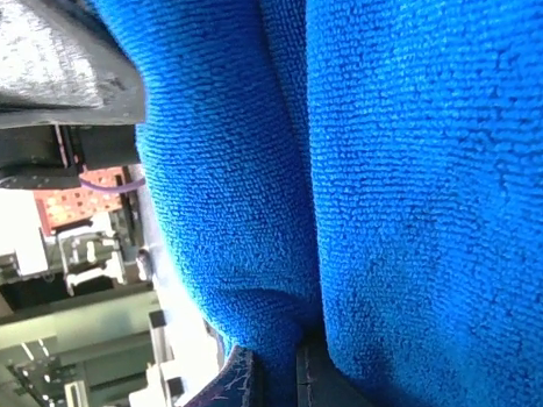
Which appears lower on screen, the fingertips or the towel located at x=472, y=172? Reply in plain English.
In the camera image, the fingertips appear lower than the towel located at x=472, y=172.
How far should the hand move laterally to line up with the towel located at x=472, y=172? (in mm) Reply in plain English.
Roughly 29 mm right.
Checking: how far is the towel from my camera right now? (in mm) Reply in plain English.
75 mm, roughly.
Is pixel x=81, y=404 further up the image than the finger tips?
No.
